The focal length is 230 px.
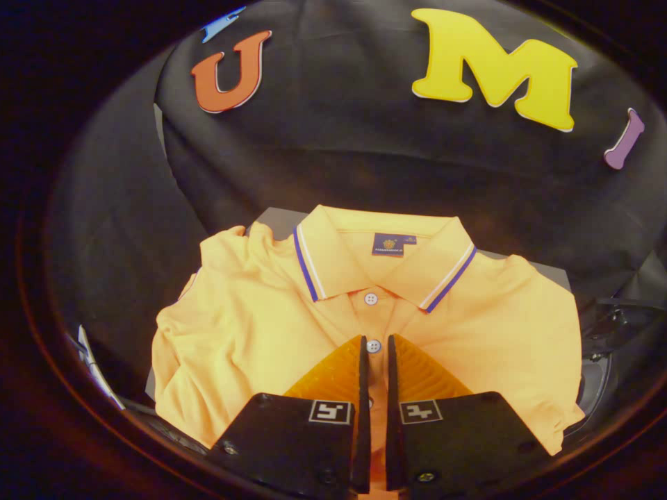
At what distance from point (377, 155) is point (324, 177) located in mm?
187

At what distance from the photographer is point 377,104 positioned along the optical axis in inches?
17.36

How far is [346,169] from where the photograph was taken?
631 millimetres

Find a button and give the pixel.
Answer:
[373,346]

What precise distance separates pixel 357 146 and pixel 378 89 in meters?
0.198

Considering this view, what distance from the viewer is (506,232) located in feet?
1.964

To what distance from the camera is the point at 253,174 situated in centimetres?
74.6

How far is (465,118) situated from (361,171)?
0.337 meters

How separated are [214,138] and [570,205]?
1.242 meters

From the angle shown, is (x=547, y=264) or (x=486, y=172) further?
(x=547, y=264)

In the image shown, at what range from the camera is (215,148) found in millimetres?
681

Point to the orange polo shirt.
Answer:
(250, 326)

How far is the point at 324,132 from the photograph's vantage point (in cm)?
55.1

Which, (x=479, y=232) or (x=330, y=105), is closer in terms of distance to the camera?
(x=330, y=105)

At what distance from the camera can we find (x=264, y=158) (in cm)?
68.1

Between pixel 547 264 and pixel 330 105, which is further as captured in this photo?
pixel 547 264

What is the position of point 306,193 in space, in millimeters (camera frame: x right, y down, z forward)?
(-96, -218, 752)

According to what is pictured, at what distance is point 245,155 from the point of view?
2.253ft

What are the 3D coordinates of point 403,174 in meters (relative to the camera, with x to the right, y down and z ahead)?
(0.186, -0.246, 0.586)
